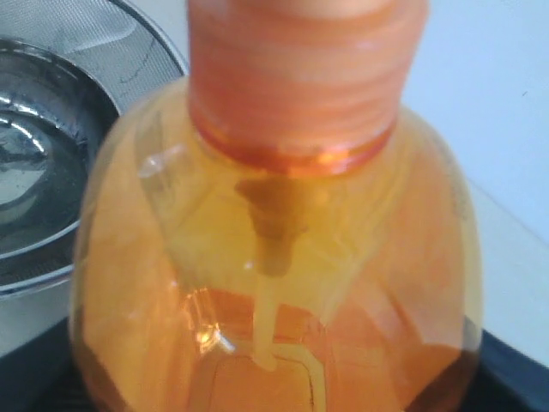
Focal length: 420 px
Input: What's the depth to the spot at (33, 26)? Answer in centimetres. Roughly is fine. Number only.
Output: 27
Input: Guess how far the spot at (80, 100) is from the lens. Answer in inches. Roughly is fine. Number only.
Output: 11
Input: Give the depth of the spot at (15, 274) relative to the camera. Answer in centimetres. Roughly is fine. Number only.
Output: 18
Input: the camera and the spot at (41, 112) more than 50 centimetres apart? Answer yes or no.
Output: No.
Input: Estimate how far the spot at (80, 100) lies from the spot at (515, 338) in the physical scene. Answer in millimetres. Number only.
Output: 384
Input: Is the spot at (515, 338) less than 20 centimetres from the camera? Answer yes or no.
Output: No.
